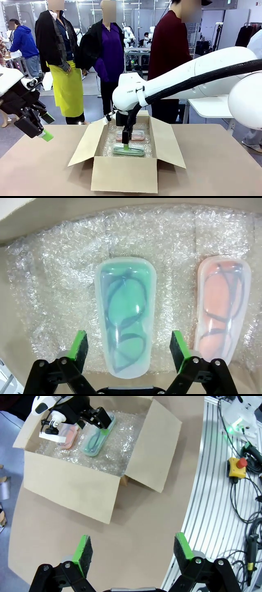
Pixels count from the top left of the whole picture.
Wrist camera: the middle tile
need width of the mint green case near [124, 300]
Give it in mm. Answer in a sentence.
I'd say 67 mm.

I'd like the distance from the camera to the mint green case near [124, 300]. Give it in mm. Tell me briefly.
Roughly 156 mm from the viewpoint.

